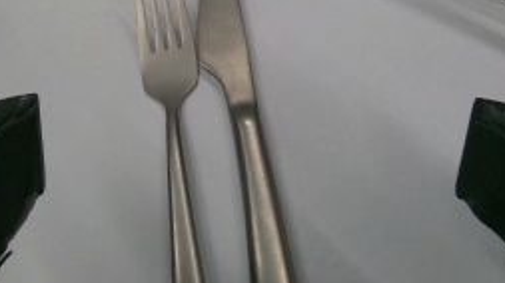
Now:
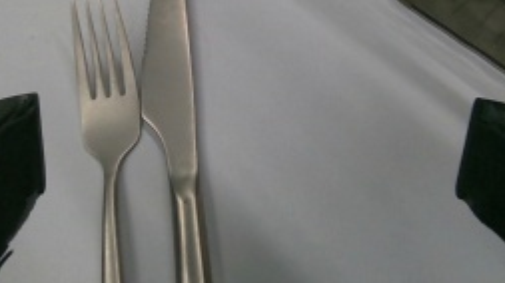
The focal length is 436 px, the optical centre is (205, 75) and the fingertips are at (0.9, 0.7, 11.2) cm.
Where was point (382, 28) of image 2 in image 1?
out of view
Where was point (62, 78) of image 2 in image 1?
[122, 43]
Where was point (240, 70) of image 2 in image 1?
[288, 25]
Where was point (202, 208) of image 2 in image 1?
[263, 134]
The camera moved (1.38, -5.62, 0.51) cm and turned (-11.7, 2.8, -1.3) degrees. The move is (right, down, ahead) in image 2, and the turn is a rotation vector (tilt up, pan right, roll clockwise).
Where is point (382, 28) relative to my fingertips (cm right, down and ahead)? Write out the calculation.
Match in image 1: out of view, so can't triangulate
Estimated depth ~ 17.9 cm
Right of the camera = (x - centre x) * depth / focal length = (382 - 205) * 17.9 / 436 = 7.3 cm
Down from the camera = (y - centre y) * depth / focal length = (28 - 75) * 17.9 / 436 = -1.9 cm
Offset = (right, down, depth) - fingertips = (7.3, -1.9, 17.9) - (0.9, 0.7, 11.2) = (6.4, -2.6, 6.7) cm
Would closing now pinch that exact spot? no
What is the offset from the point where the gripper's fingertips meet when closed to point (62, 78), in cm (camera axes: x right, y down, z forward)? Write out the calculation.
Match in image 1: (122, 43)
Lens distortion: small
Corrected for the turn = (122, 43) rotated by (11.7, -2.8, 1.3) degrees = (98, -52)
Parallax in y = -52 - 78 = -130 px
Pixels from centre = -52 - 75 = -127 px
Depth = (focal length * move down - pixels from centre * move ahead) / parallax = (436 * (-5.62) - (-127) * 0.51) / (-130) = (-2450.32 - (-64.77)) / (-130) = -2385.55 / (-130) = 18.4 cm
Right of the camera = (x - centre x) * depth / focal length = (62 - 205) * 18.4 / 436 = -6.0 cm
Down from the camera = (y - centre y) * depth / focal length = (78 - 75) * 18.4 / 436 = 0.1 cm
Offset = (right, down, depth) - fingertips = (-6.0, 0.1, 18.4) - (0.9, 0.7, 11.2) = (-6.9, -0.6, 7.2) cm
Would closing now pinch that exact spot? no
